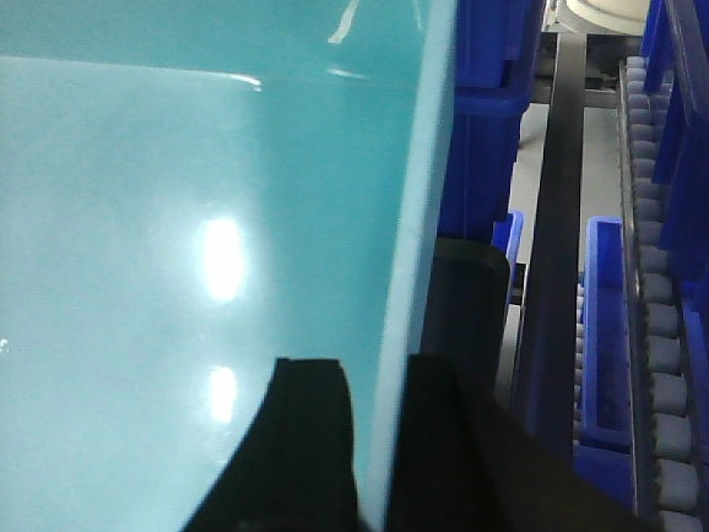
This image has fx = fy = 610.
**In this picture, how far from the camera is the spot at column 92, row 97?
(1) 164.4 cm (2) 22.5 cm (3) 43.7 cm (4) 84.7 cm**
2

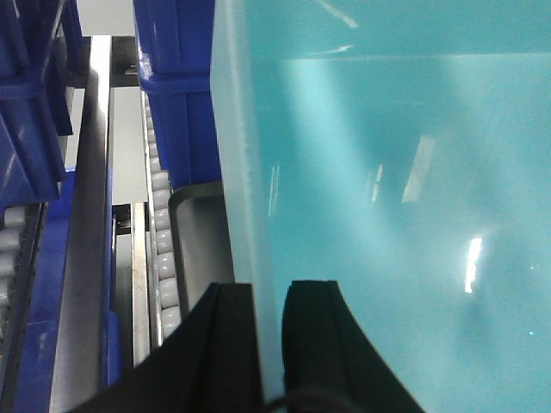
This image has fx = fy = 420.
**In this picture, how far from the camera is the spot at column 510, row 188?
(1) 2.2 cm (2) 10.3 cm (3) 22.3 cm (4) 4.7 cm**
3

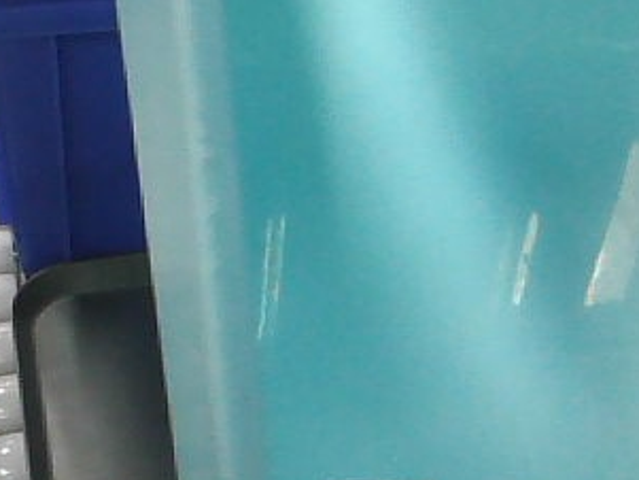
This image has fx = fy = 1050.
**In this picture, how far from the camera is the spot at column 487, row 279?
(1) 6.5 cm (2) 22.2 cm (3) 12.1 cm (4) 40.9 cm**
2

